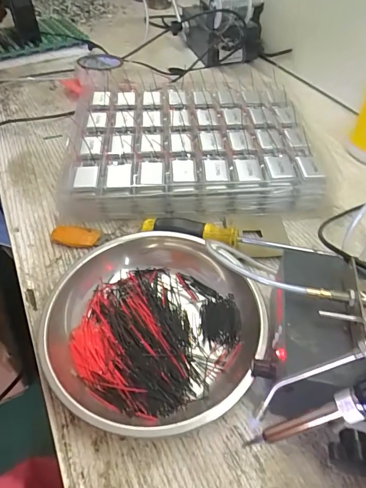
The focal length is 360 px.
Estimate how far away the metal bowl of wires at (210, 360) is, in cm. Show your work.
Opposite edges: (38, 331), (269, 331)
Real size ≈ 20.1 cm
Size in the image = 269 − 38 = 231 px
Distance = focal length × real size ÷ size in the image = 360 × 20.1 ÷ 231 = 31.3 cm
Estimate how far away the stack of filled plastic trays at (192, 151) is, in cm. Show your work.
Opposite edges: (59, 181), (325, 178)
Real size ≈ 37.3 cm
Size in the image = √((325 − 59)² + (181 − 178)²) = 266 px
Distance = focal length × real size ÷ size in the image = 360 × 37.3 ÷ 266 = 50.5 cm
